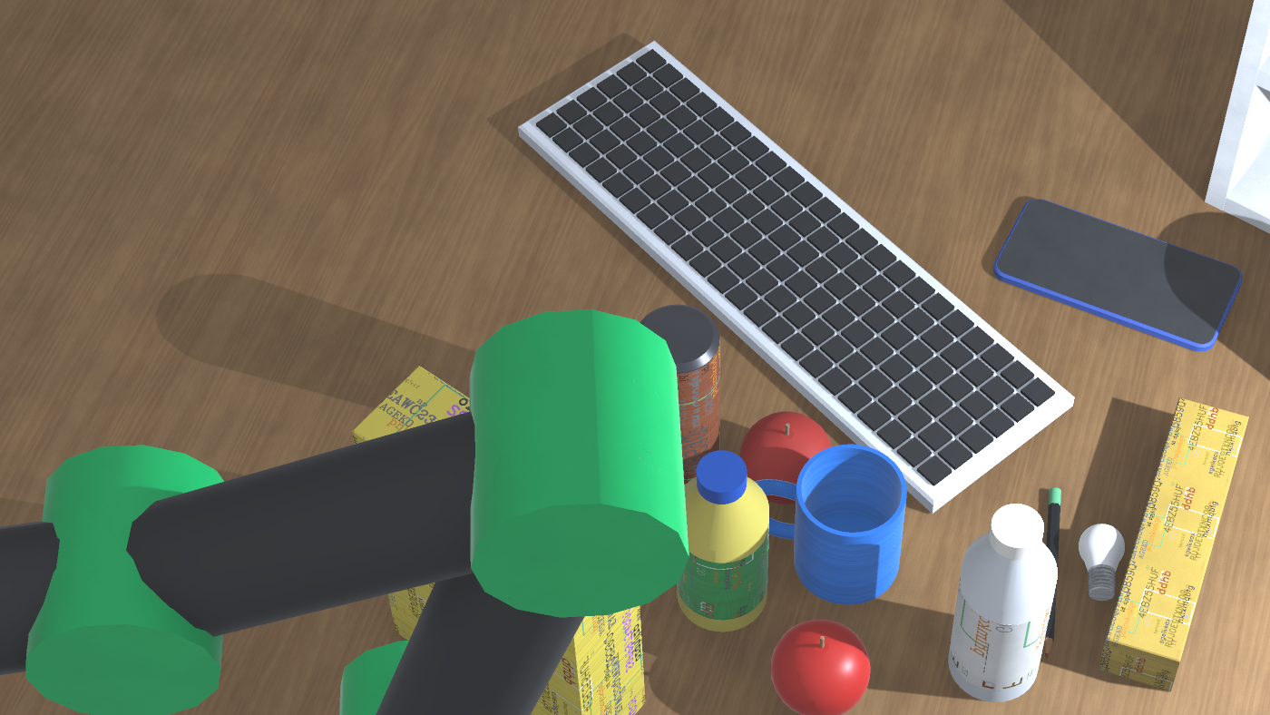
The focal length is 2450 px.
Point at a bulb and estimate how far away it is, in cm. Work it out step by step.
Pixel: (1101, 559)
Edges: (1101, 524), (1101, 600)
Size in the image = 600 − 524 = 76 px
Physical size ≈ 4.9 cm
Distance = focal length × physical size ÷ size in the image = 2450 × 4.9 ÷ 76 = 158.0 cm
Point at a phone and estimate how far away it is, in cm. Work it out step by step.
Pixel: (1118, 274)
Edges: (1009, 234), (1227, 313)
Size in the image = √((1227 − 1009)² + (313 − 234)²) = 232 px
Physical size ≈ 15.9 cm
Distance = focal length × physical size ÷ size in the image = 2450 × 15.9 ÷ 232 = 167.9 cm
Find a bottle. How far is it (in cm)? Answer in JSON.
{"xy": [725, 545], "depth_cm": 146.6}
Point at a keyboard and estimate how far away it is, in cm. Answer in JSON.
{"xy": [797, 274], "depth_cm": 169.1}
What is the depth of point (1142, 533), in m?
1.53
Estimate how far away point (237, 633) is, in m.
1.56
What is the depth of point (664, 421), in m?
1.06
